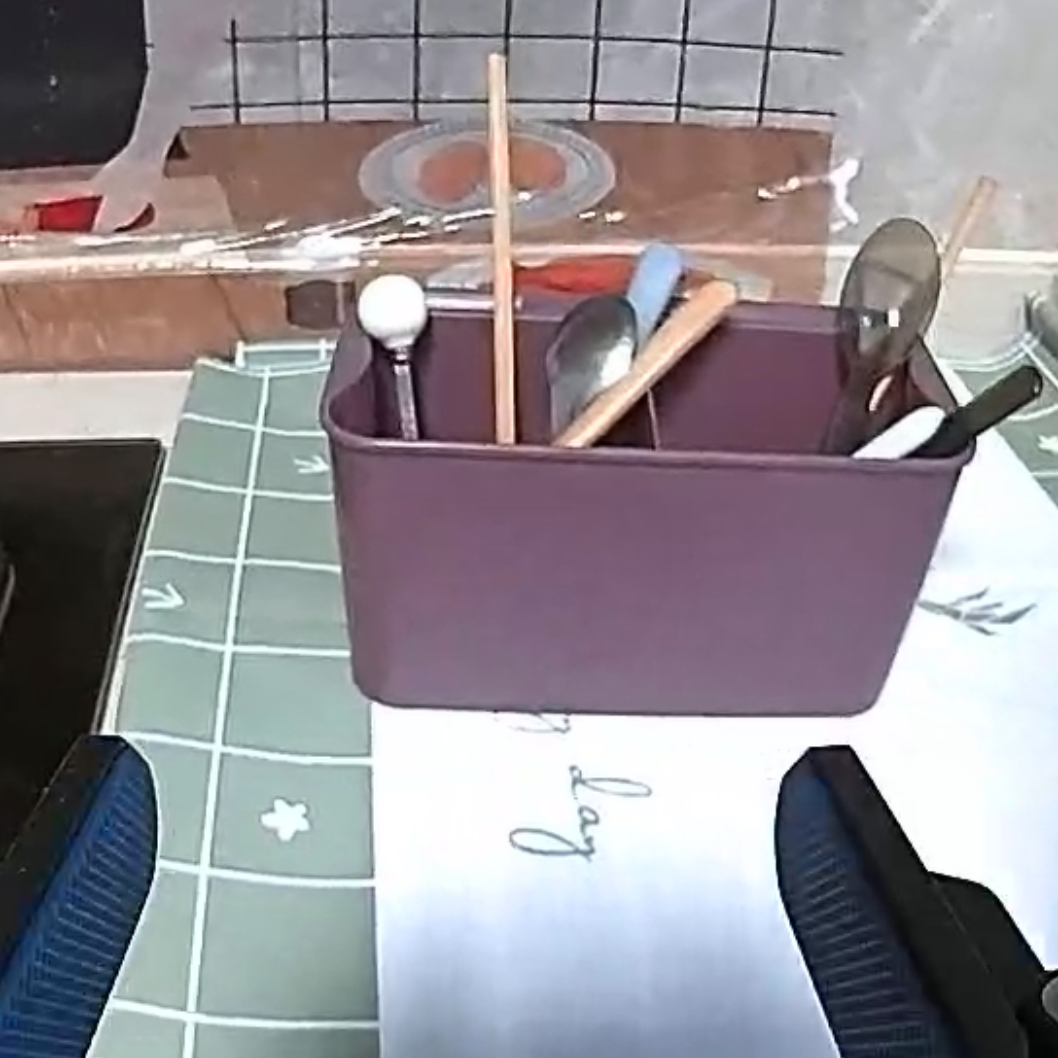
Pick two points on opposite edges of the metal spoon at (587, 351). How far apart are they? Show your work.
Actual span ≈ 3.8 cm
Edge pixels: (547, 389), (635, 309)
Span in the image = √((635 - 547)² + (389 - 309)²) = 119 px
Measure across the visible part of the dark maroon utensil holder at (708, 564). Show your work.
Actual span ≈ 18.0 cm
Edge pixels: (336, 505), (946, 512)
Span in the image = √((946 - 336)² + (512 - 505)²) = 610 px
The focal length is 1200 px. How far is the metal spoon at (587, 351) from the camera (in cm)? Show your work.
Depth = focal length · actual span / span in the image = 1200 · 3.8 / 119 = 38.3 cm
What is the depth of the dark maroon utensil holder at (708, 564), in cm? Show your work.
Depth = focal length · actual span / span in the image = 1200 · 18.0 / 610 = 35.4 cm
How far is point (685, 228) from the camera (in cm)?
56.7
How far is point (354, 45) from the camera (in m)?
0.512
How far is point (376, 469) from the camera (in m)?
0.332
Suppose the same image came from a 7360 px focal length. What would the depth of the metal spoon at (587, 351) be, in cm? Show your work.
Depth = focal length · actual span / span in the image = 7360 · 3.8 / 119 = 235.0 cm
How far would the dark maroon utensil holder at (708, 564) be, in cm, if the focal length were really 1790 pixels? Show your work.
Depth = focal length · actual span / span in the image = 1790 · 18.0 / 610 = 52.8 cm
